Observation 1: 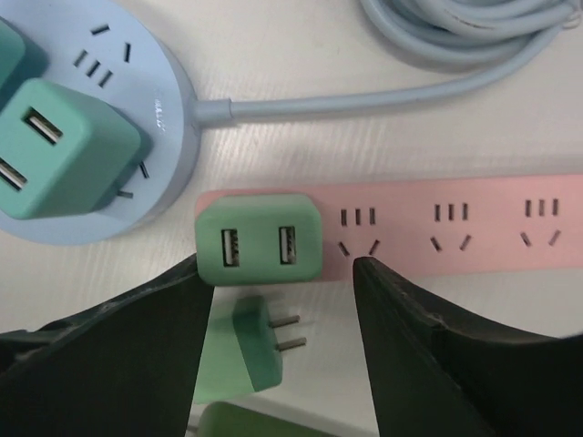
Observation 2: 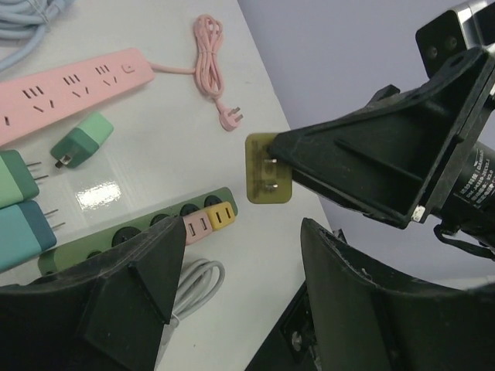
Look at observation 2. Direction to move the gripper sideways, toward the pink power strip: left.
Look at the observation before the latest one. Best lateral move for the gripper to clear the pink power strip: left.
